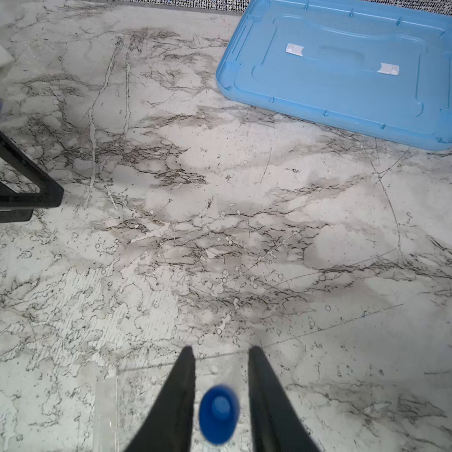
Would turning the camera left swing it toward or away from the blue lid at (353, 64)?
away from
Moving sideways at a steady speed, the blue lid would exit the picture quickest by heading which way, left or right?
right
Reading the picture as a north-up map, is the blue lid further south than the blue cap at (218, 405)?
no
